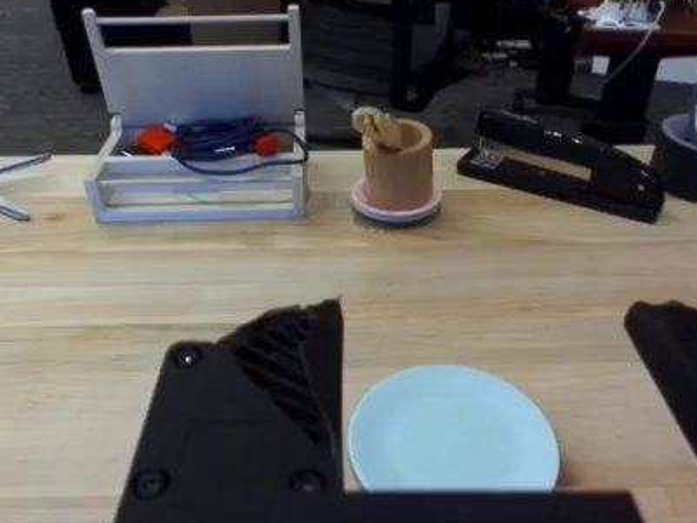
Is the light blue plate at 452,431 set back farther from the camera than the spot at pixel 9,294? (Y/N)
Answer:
N.
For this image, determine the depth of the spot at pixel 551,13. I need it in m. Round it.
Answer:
1.42 m.
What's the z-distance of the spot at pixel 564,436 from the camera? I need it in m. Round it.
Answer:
0.36 m.
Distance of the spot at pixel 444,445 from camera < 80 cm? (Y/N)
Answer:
Y.
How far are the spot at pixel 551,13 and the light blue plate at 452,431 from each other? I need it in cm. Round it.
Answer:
130 cm.
